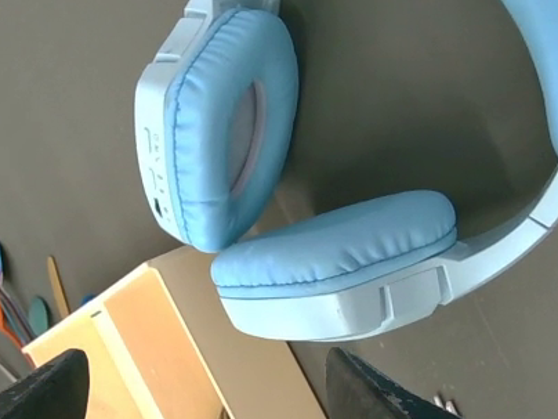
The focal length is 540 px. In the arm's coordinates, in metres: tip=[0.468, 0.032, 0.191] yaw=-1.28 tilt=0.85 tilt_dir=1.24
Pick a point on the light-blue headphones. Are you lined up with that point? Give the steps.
Light-blue headphones: pixel (359, 271)
Where the gripper would land if lowered vertically: (356, 272)
Error right in the image ≈ 0.001 m
Error up in the image ≈ 0.000 m
Image right, in the arm's axes = (cos(yaw), sin(yaw)) = (cos(-1.28), sin(-1.28)) = (0.287, -0.958)
Image up, in the arm's axes = (-sin(yaw), cos(yaw)) = (0.958, 0.287)
Move = error right × image right + error up × image up = 0.001 × (0.287, -0.958) + 0.000 × (0.958, 0.287) = (0.000, -0.001) m
New position = tip + move = (0.468, 0.032) + (0.000, -0.001) = (0.468, 0.031) m
Distance to move = √(0.000² + (-0.001)²) = 0.001 m
Lined up (within 0.02 m)? 0.001 < 0.02, so yes
